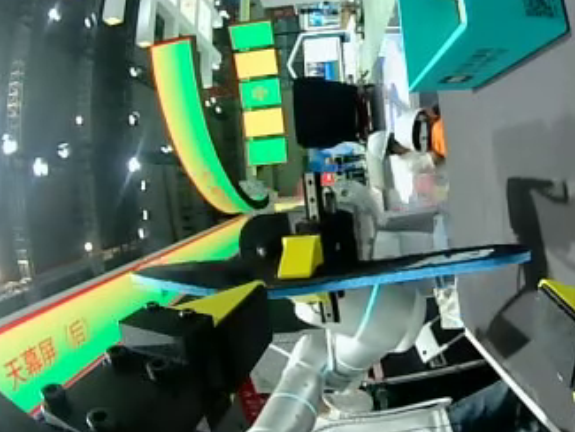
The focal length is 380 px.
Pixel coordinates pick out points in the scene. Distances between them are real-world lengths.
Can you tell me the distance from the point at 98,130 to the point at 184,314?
293.30 inches

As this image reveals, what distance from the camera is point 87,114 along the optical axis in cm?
610.5

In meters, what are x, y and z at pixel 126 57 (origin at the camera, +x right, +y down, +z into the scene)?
(-3.563, -3.004, 6.850)

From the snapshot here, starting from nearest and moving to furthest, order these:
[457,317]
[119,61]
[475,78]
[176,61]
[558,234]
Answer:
[558,234] → [475,78] → [457,317] → [119,61] → [176,61]

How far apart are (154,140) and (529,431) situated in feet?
27.086

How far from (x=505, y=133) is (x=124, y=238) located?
7692 mm

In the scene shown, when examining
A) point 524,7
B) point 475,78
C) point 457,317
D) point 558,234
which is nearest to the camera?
point 524,7

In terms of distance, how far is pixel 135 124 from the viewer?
7377 mm

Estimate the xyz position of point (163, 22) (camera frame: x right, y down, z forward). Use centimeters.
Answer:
(-315.7, -419.6, 758.5)

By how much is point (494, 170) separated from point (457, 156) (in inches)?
9.29

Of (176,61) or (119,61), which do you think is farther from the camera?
(176,61)

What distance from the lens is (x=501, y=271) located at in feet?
2.128

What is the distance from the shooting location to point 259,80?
8.130 m

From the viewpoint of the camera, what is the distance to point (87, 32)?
5736 millimetres

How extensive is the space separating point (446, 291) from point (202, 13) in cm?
873.8

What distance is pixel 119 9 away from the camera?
6161 millimetres

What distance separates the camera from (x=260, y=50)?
26.193ft

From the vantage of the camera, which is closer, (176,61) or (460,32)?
(460,32)

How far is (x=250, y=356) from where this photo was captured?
111 millimetres

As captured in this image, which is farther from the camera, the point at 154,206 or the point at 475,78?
the point at 154,206

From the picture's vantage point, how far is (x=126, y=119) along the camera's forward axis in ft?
23.360

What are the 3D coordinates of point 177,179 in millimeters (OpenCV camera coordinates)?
(-2654, -766, 8704)

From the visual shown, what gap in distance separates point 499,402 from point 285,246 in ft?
4.805
